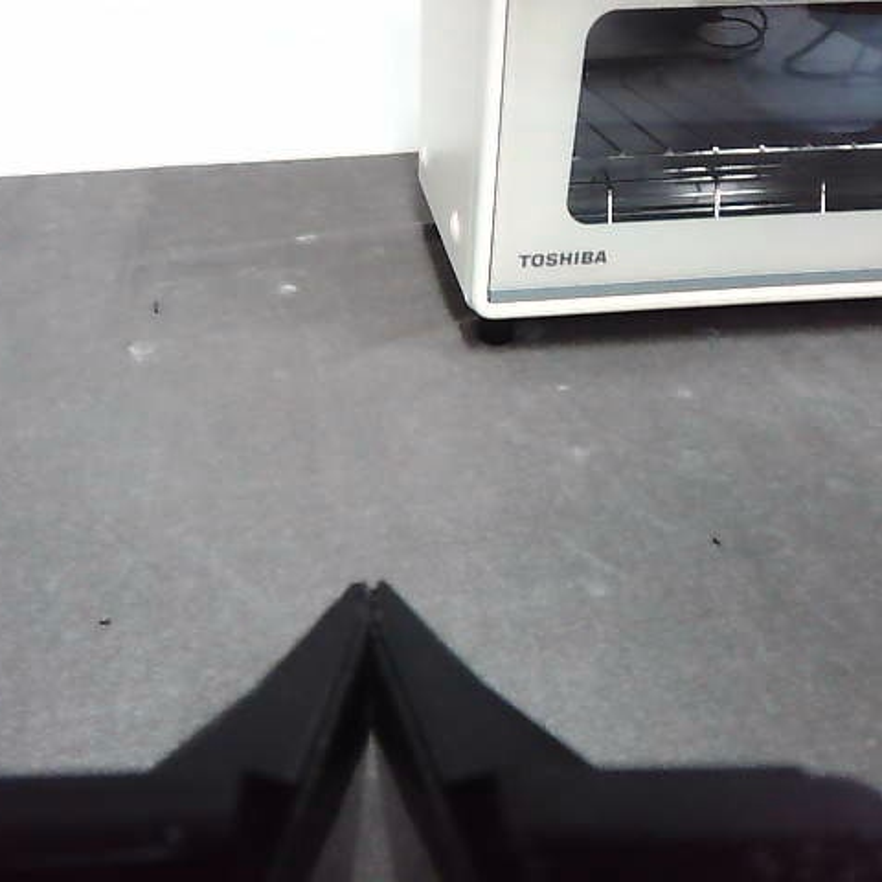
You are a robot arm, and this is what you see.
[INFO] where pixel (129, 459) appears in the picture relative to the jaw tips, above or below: Above.
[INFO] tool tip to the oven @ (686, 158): 0.315 metres.
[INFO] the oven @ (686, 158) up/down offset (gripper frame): 0.059 metres up.
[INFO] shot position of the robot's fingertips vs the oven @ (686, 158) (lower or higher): Lower.
